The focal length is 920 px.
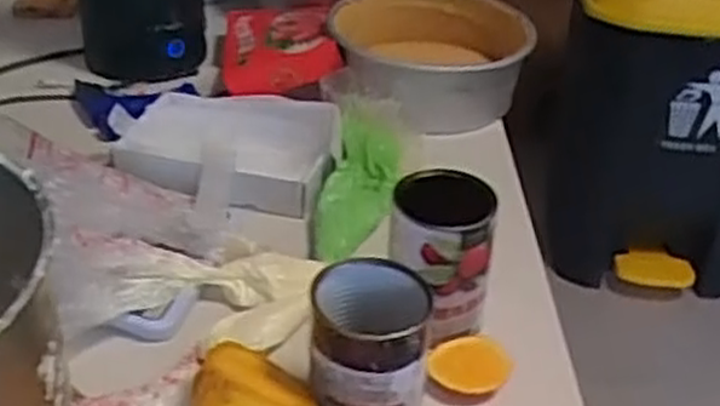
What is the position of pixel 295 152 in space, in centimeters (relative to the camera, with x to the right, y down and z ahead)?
(-6.0, -4.7, 85.0)

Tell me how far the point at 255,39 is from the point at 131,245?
39.7 cm

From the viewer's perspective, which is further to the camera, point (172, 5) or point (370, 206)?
point (172, 5)

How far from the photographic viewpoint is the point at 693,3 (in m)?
1.717

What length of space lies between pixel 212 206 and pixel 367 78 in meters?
0.219

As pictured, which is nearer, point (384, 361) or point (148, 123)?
point (384, 361)

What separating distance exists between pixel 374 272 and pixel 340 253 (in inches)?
6.70

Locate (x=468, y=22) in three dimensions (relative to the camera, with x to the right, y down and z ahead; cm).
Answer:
(13.0, -21.5, 109.7)

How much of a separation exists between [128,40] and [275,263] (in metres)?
0.432

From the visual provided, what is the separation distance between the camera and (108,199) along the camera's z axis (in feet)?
2.337

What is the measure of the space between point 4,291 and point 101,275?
11.5cm

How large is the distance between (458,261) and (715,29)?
4.172ft

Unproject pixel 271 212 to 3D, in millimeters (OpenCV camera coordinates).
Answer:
(-78, 9, 808)

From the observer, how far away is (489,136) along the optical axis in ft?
3.196

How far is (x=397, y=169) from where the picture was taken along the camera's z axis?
0.902 meters

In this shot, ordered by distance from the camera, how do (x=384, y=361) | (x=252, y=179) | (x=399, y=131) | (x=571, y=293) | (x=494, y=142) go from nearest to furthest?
(x=384, y=361) → (x=252, y=179) → (x=399, y=131) → (x=494, y=142) → (x=571, y=293)

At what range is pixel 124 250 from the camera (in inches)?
25.99

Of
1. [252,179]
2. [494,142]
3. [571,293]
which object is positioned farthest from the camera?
[571,293]

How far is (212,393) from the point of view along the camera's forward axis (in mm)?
544

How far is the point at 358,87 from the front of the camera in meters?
0.933

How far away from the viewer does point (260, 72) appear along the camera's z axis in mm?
944

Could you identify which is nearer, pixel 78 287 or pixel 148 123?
pixel 78 287

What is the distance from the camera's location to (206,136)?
854 millimetres
